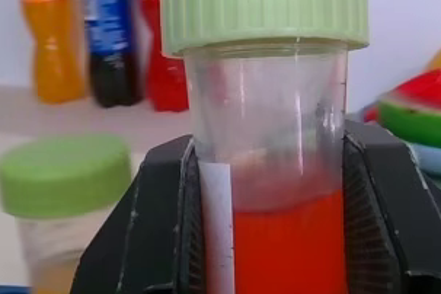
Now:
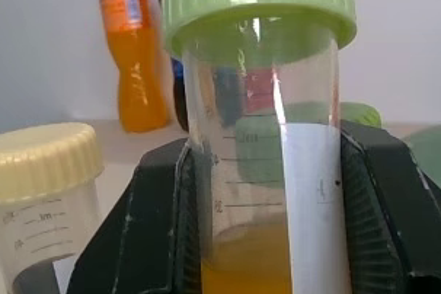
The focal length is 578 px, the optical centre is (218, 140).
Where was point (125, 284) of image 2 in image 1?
on the gripper
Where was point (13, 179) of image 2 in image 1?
out of view
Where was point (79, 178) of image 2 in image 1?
out of view
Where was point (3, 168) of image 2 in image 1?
out of view
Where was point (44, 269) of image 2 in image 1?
out of view
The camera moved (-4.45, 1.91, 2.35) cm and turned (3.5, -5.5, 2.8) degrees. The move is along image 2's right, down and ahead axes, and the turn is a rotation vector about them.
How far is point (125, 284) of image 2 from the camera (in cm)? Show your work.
In image 1: it moves with the camera, so can't triangulate
Depth by eye ≈ 6.4 cm
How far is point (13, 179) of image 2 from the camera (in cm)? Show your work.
In image 1: out of view, so can't triangulate
Depth by eye ≈ 13.9 cm
